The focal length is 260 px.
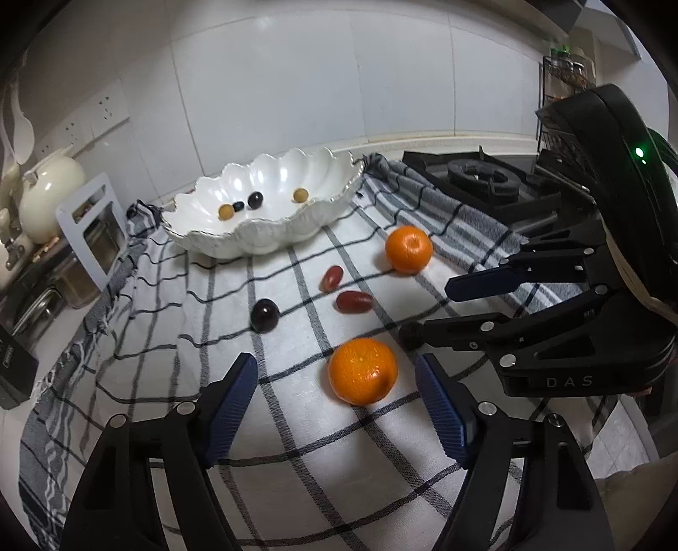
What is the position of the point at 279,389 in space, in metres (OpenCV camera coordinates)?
(-0.042, 0.075, 0.179)

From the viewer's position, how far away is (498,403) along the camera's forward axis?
146 millimetres

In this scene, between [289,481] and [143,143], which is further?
[143,143]

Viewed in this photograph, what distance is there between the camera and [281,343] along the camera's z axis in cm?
21.1

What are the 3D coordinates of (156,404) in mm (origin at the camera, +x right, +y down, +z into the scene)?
(-157, 102, 170)

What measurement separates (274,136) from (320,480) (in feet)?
1.690

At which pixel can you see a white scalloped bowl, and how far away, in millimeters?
(237,250), 261 millimeters

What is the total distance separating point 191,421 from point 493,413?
0.320 feet

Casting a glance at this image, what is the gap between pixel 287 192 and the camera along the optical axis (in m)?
0.418

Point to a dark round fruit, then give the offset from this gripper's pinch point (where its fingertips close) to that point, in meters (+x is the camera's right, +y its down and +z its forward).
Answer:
(265, 315), offset (-0.059, -0.012, 0.081)

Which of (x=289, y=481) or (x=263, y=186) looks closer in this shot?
(x=289, y=481)

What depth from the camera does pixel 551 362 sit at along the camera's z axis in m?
0.066

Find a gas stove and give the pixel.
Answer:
(483, 178)

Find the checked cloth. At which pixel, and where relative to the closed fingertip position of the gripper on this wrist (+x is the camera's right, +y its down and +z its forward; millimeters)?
[297, 466], offset (-24, 79, 5)

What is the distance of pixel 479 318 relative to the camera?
119 millimetres

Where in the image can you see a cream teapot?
(51, 195)

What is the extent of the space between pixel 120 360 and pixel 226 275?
0.166m

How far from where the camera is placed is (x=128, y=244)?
350 millimetres

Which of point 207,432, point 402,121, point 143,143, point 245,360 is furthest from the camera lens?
point 402,121

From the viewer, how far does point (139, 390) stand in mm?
181

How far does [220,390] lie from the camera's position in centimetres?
8.3

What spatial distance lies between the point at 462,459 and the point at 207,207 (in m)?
0.438
